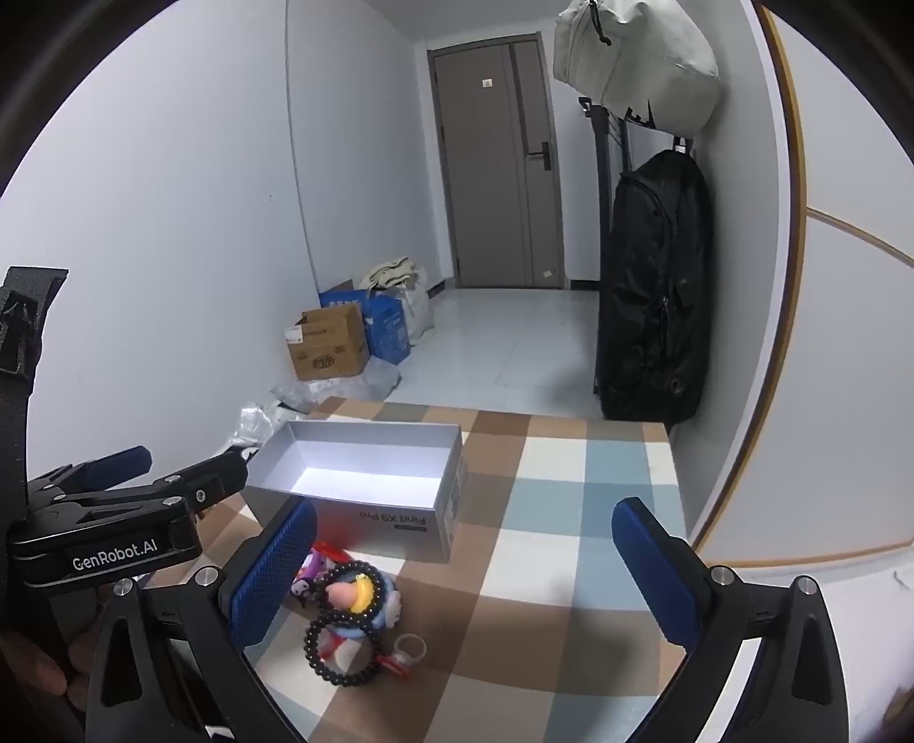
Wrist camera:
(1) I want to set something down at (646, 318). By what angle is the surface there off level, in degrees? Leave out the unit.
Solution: 87
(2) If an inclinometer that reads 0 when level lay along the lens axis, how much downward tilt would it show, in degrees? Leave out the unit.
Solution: 25
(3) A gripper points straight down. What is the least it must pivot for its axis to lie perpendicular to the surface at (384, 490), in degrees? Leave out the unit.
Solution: 3
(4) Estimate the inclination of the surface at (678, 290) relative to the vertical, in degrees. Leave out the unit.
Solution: 4
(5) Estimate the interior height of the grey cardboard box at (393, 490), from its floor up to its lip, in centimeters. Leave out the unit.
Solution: 6.0
